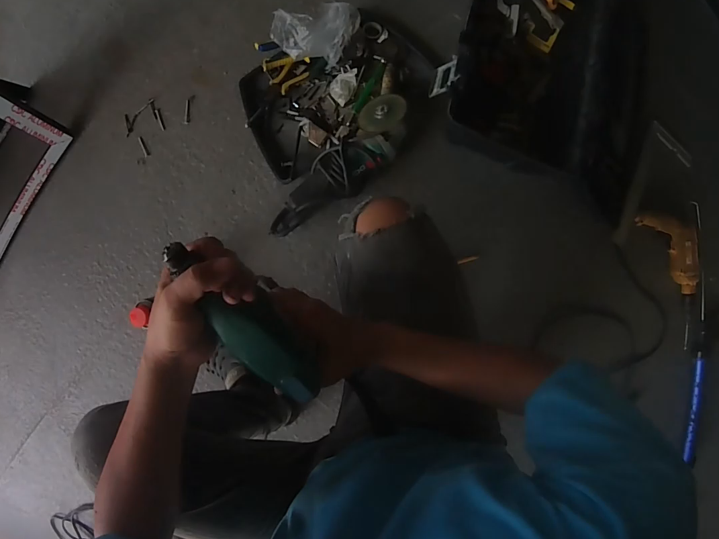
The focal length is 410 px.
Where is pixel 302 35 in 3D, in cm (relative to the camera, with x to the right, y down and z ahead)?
(-9.5, -38.8, 60.2)

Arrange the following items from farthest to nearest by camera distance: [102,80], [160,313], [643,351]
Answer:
[643,351] → [102,80] → [160,313]

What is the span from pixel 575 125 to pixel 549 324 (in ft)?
1.40

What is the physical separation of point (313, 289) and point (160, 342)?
50.5cm

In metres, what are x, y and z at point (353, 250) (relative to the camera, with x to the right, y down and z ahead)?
(-0.007, -0.023, 0.521)

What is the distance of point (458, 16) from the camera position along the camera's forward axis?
0.75 m

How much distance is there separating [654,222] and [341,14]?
2.734 ft

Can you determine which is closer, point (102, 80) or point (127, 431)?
point (127, 431)

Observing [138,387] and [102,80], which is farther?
[102,80]

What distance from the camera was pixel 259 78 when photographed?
733 millimetres

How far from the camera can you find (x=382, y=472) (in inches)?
14.45

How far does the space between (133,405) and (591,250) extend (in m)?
0.88

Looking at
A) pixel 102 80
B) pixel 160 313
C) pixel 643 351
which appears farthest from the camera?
pixel 643 351

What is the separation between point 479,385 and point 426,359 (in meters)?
0.07

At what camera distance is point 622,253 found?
0.80m

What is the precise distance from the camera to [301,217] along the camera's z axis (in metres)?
0.72

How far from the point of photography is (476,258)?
0.79 metres

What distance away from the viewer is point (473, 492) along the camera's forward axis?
274 mm

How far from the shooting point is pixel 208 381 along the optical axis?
0.80 meters

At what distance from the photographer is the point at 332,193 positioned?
28.09 inches

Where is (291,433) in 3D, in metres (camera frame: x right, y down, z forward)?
(-0.141, 0.351, 0.818)

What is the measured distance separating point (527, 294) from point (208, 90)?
2.596 ft

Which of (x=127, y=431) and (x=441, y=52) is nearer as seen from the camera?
(x=127, y=431)
